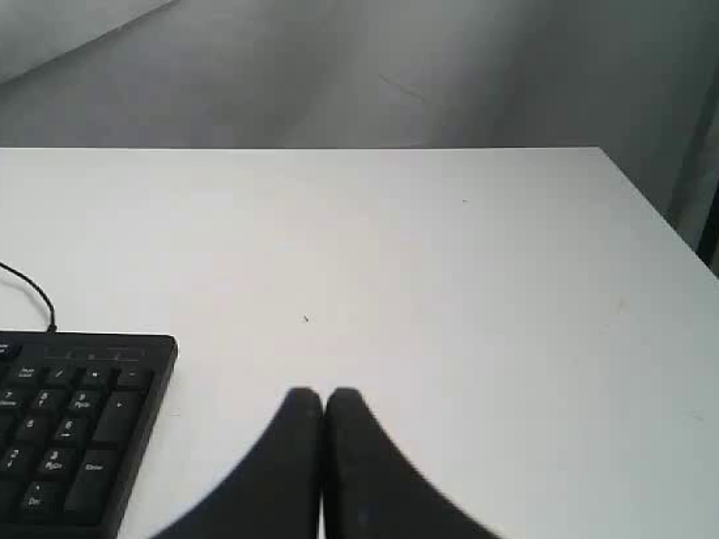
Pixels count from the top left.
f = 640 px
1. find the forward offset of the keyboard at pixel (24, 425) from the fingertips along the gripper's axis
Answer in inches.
Around 7.0 inches forward.
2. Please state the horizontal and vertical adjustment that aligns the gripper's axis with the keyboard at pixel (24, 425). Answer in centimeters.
Move the gripper 14.4 centimeters to the left and 10.2 centimeters down.
